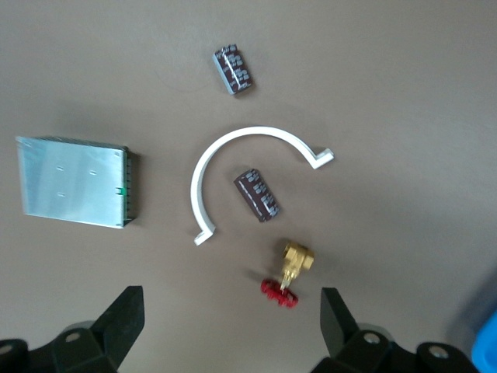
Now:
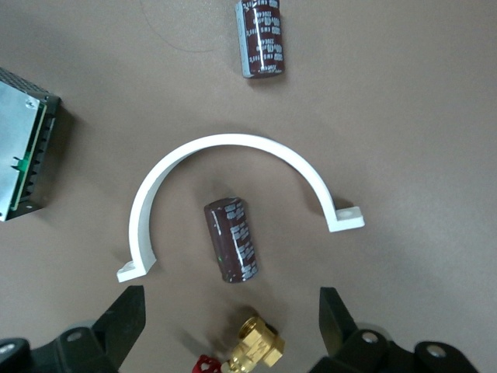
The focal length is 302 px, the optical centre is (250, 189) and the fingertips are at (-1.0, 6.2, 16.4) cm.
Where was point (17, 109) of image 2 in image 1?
[110, 159]
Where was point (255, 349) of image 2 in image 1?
[296, 260]
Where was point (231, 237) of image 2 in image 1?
[255, 192]
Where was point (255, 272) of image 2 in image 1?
[278, 210]
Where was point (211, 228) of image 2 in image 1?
[242, 192]
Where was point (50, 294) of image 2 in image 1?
[157, 270]
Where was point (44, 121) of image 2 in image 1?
[126, 162]
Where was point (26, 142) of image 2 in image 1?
[121, 177]
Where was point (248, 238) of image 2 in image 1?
[267, 191]
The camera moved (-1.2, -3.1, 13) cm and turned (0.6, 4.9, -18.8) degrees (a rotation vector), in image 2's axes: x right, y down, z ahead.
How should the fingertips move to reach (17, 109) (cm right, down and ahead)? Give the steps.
In image 1: (110, 159)
Lens distortion: small
Corrected for the turn = (110, 159) rotated by (-0.6, -4.9, 18.8) degrees = (96, 111)
Parallax in x = 96 - 17 = 79 px
Pixels from centre = 96 - 250 = -154 px
Depth = (focal length * move right - pixels from centre * move ahead) / parallax = (302 * (-1.2) - (-154) * 13) / 79 = (-362.4 - (-2002)) / 79 = 1639.6 / 79 = 20.8 cm
Right of the camera ~ -16.3 cm
Down from the camera ~ -5.6 cm
From the fingertips = (right, down, depth) - fingertips = (-16.3, -5.6, 20.8) - (-1.0, 6.2, 16.4) = (-15.3, -11.8, 4.4) cm
Between the fingers? no
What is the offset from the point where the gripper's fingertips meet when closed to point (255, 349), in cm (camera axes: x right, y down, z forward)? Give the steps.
In image 1: (296, 260)
Lens distortion: small
Corrected for the turn = (296, 260) rotated by (-0.6, -4.9, 18.8) degrees = (245, 270)
Parallax in y = 270 - 349 = -79 px
Pixels from centre = 270 - 189 = 81 px
Depth = (focal length * move down - pixels from centre * move ahead) / parallax = (302 * (-3.1) - 81 * 13) / (-79) = (-936.2 - 1053) / (-79) = -1989.2 / (-79) = 25.2 cm
Right of the camera = (x - centre x) * depth / focal length = (255 - 250) * 25.2 / 302 = 0.4 cm
Down from the camera = (y - centre y) * depth / focal length = (349 - 189) * 25.2 / 302 = 13.4 cm
From the fingertips = (right, down, depth) - fingertips = (0.4, 13.4, 25.2) - (-1.0, 6.2, 16.4) = (1.4, 7.2, 8.8) cm
Between the fingers? no
